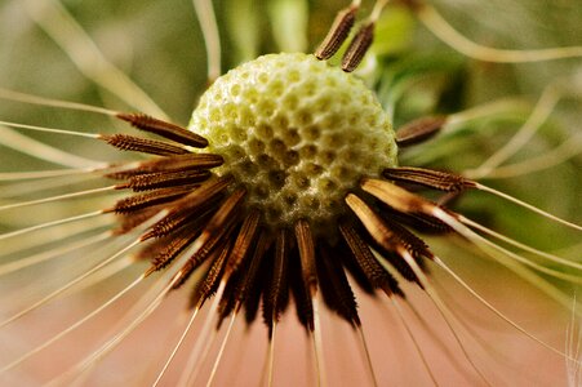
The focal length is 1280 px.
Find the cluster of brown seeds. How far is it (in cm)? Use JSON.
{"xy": [266, 247], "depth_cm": 5.0}
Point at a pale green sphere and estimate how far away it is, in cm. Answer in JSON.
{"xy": [296, 134], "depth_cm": 4.8}
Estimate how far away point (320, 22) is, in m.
0.062
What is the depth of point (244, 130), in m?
0.048
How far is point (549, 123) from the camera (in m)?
0.062
